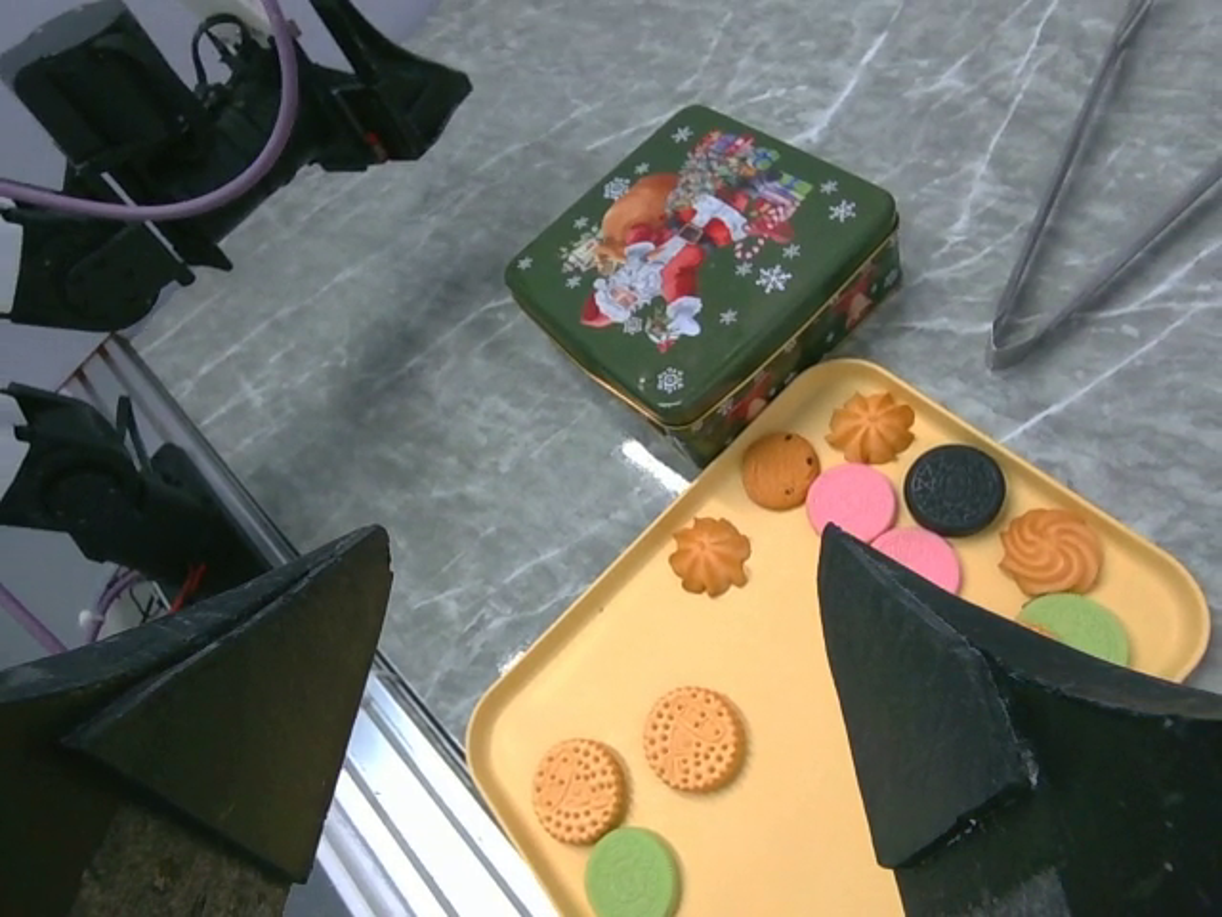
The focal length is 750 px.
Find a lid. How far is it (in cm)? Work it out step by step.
Pixel: (707, 247)
Edges: (584, 366), (799, 151)
Apparent size = √((799 - 584)² + (366 - 151)²) = 304 px
Actual size ≈ 17.2 cm
Distance from the camera = focal length × actual size / apparent size = 750 × 17.2 / 304 = 42.4 cm
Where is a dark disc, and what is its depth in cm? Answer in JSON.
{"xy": [957, 482], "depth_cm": 36.2}
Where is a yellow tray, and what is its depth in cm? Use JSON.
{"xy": [770, 845], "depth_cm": 33.7}
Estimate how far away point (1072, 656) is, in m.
0.085
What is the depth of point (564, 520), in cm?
45.1
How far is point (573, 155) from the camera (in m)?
0.585
